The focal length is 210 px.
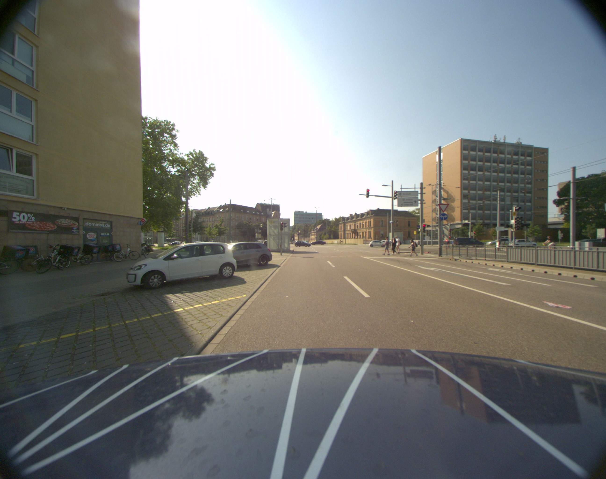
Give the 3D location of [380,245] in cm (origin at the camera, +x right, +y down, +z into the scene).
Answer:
(1595, 74, 4446)

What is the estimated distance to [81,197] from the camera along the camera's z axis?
41.3 feet

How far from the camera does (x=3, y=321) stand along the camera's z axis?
463 cm

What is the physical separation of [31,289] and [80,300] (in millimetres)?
3009

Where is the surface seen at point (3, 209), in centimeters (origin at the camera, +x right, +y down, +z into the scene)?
(-1330, -141, 941)

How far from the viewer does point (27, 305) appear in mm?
5714

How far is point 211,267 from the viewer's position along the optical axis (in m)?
8.02

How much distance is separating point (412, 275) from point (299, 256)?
38.2 ft

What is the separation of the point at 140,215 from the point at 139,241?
2088mm

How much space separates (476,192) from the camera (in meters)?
78.6

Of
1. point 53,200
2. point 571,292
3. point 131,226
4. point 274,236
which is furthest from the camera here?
point 274,236

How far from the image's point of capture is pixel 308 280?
28.4ft

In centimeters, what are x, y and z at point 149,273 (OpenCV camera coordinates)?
(-492, 100, 676)

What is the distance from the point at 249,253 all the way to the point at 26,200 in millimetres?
10589

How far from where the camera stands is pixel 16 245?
32.3 ft

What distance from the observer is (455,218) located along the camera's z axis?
260 ft

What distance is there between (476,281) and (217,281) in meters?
9.94

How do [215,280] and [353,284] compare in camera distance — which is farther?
[215,280]

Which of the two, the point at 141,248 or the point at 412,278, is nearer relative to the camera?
the point at 412,278

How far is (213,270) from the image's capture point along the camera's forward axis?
26.5 feet

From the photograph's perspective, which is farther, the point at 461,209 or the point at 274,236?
the point at 461,209

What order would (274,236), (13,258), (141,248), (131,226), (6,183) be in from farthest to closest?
(274,236), (141,248), (131,226), (6,183), (13,258)

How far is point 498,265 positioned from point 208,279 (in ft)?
49.3
